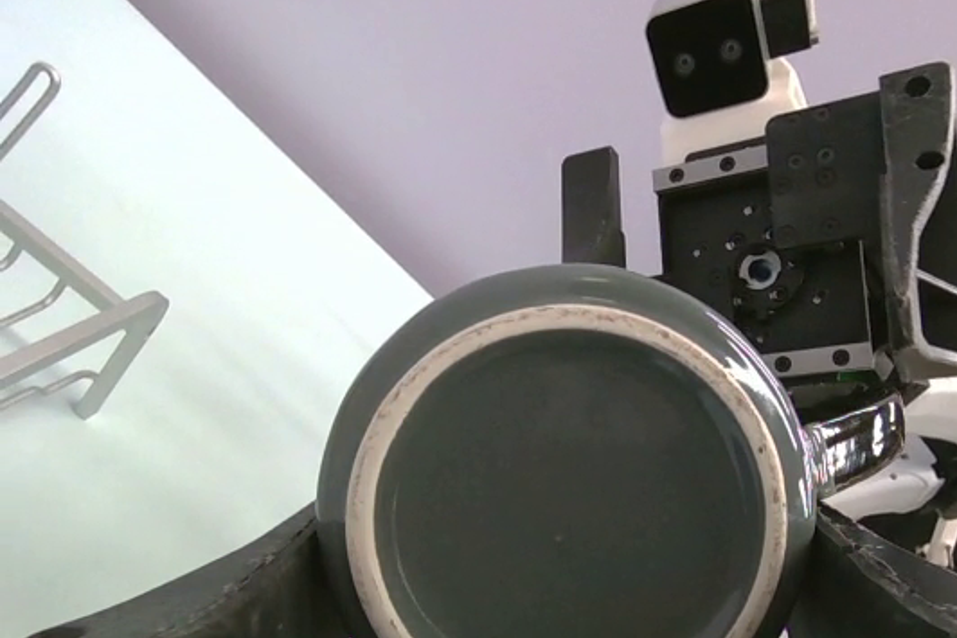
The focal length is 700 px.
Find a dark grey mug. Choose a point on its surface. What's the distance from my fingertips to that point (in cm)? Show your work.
Where the fingertips would meet: at (573, 504), depth ≈ 14.9 cm
Dark grey mug: at (572, 478), depth ≈ 11.2 cm
Forward = object depth − fingertip depth = 11.2 − 14.9 = -3.7 cm
Right of the fingertips ≈ 0.0 cm
Down from the fingertips ≈ -0.8 cm
Straight-line distance = √(forward² + right² + down²) = √((-3.7)² + 0.0² + (-0.8)²) = 3.8 cm
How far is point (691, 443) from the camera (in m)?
0.112
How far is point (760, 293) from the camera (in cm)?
26.7
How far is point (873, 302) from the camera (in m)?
0.257
